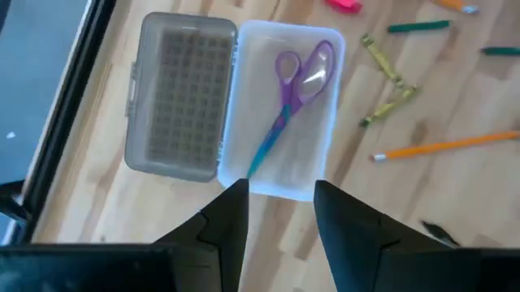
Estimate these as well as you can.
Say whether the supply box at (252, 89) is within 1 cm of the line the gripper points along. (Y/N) N
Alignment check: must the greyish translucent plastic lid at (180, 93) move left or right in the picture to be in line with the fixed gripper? right
